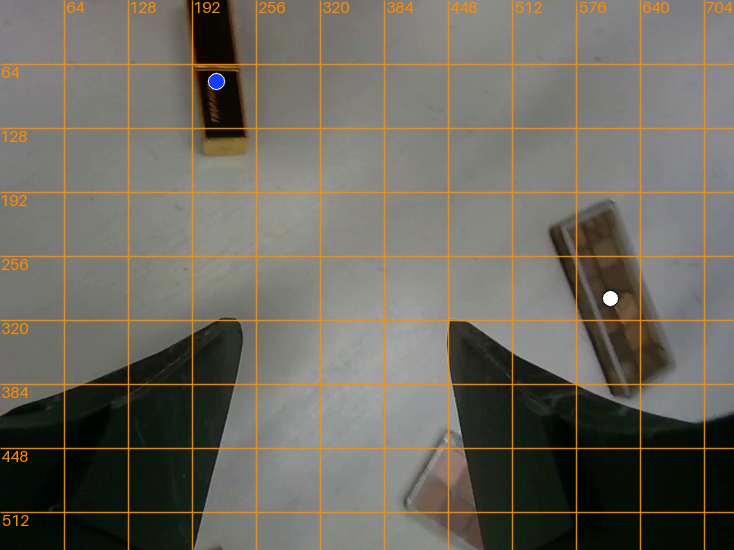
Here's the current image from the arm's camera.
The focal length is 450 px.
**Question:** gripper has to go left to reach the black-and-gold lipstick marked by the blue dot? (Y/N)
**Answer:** Y

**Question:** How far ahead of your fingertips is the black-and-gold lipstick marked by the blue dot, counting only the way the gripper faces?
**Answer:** 131 millimetres

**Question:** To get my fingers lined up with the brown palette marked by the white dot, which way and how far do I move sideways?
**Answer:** right by 179 millimetres

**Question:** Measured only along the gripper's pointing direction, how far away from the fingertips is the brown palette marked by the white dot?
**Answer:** 105 millimetres

